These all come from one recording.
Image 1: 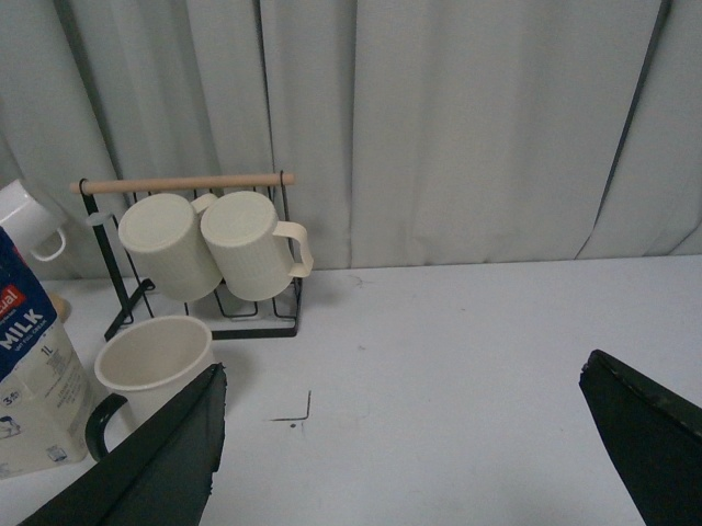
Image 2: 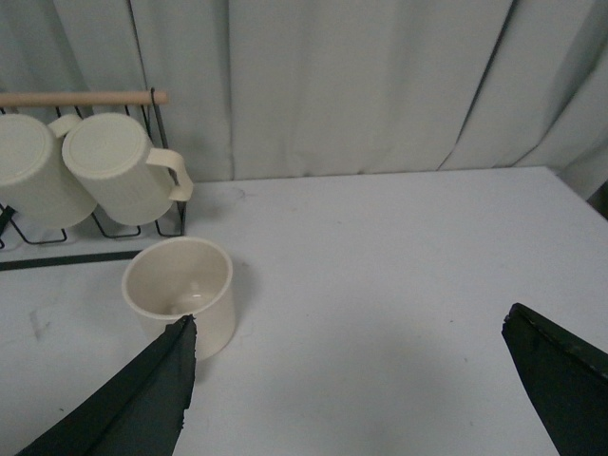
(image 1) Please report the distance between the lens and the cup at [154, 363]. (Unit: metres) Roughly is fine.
0.42 m
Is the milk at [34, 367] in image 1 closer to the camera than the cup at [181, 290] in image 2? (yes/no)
yes
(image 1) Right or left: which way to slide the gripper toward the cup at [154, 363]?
left
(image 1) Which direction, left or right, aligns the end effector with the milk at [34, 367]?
left
